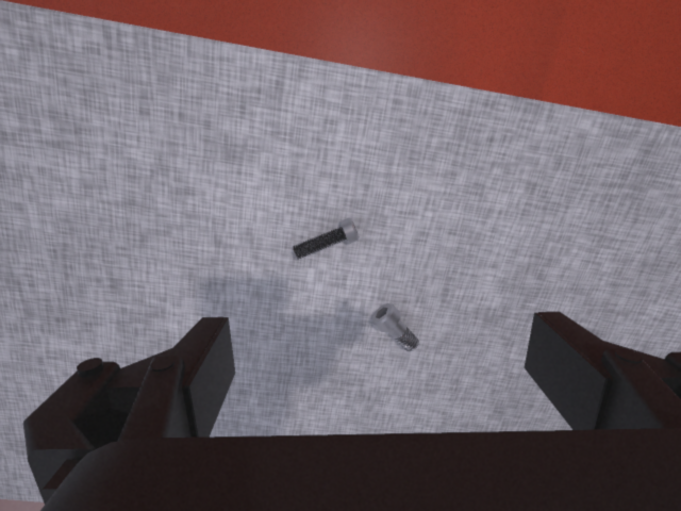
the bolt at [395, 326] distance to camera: 395 millimeters
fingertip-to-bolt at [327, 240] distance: 265 millimeters
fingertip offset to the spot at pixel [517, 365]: 211 millimeters to the right, 218 millimeters down, 286 millimeters forward
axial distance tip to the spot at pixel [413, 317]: 282 millimeters
